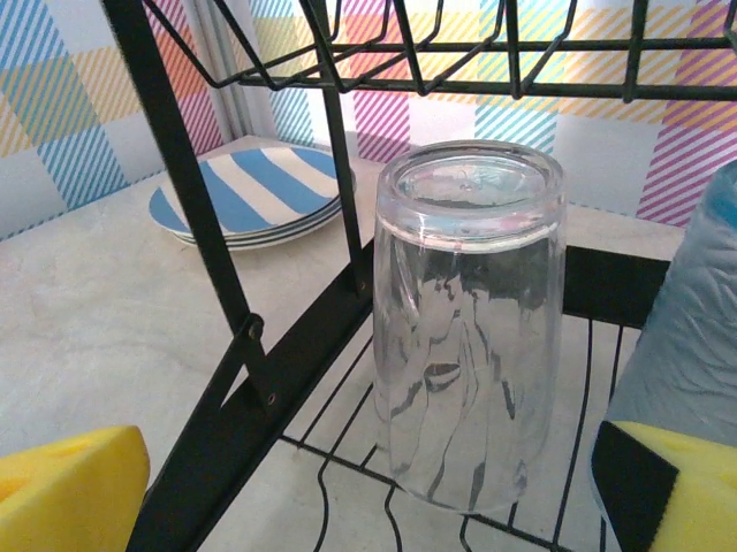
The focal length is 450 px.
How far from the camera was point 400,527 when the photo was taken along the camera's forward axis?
0.716 feet

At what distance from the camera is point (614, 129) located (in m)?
0.405

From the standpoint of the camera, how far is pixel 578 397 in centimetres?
26.5

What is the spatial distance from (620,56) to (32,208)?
2.240 ft

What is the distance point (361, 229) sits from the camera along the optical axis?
1.466 ft

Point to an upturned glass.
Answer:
(468,321)

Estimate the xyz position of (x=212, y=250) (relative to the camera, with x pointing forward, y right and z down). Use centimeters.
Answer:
(16.4, -5.5, -1.0)

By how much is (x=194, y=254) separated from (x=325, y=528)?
309 millimetres

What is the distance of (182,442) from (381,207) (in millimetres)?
118

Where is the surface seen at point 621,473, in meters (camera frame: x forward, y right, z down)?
(0.084, 0.048, 0.037)

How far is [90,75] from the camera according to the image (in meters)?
0.584

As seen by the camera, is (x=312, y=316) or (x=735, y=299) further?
(x=312, y=316)

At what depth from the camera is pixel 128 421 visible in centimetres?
29.1

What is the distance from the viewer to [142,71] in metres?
0.126

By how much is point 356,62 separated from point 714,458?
56.5 cm

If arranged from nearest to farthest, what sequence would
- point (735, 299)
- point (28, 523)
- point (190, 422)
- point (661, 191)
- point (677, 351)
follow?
point (28, 523) → point (735, 299) → point (677, 351) → point (190, 422) → point (661, 191)

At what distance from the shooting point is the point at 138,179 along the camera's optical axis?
67.5 cm

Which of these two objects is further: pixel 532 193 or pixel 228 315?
pixel 228 315
